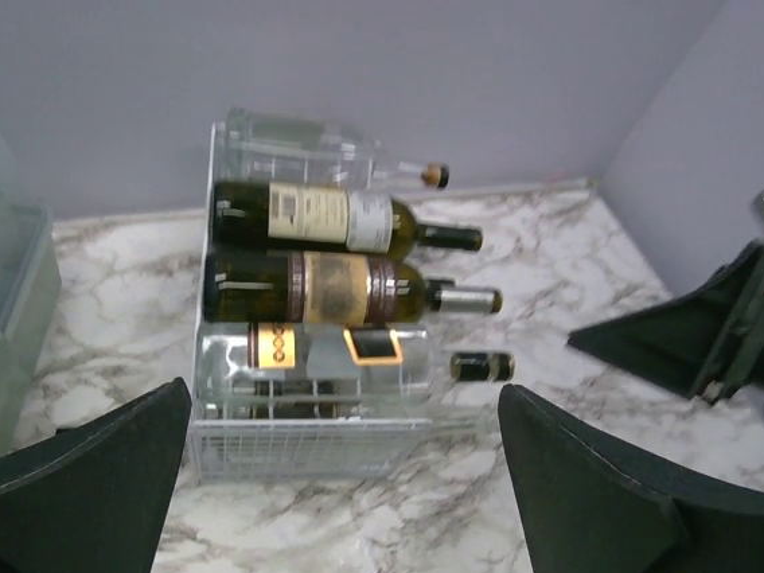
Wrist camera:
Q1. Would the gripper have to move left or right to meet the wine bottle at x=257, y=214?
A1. left

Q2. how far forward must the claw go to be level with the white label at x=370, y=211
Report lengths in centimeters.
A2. 35.3 centimeters

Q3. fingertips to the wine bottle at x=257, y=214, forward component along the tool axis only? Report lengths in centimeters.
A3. 32.7 centimeters

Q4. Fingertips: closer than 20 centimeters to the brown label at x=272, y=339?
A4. no

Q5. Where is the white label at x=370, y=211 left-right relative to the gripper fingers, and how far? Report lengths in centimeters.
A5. right by 1.0 centimeters

